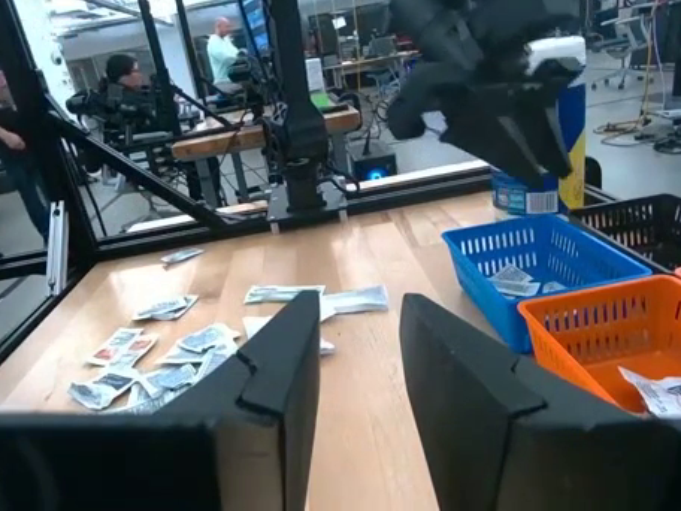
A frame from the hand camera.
If the hand keeps moving straight where it points, how far until the fingertips are level with the blue bin seen at (536, 242) (cm)? Roughly is fine. Digits only.
37
From the jaws, how far left or right is the orange bin seen at (647, 324) (cm)? Roughly is fine.
right by 23
On which side, left or right, of the fingers is the blue bin seen at (536, 242)?
right
How far is it, along the gripper's heading, from the fingertips to the orange bin seen at (647, 324) (cm)? Roughly is fine. Digits only.
22
